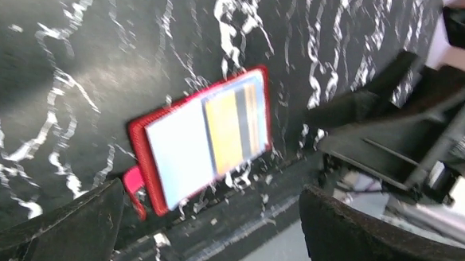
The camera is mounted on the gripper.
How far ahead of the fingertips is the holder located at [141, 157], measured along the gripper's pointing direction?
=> 8 cm.
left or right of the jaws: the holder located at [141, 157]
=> Left.
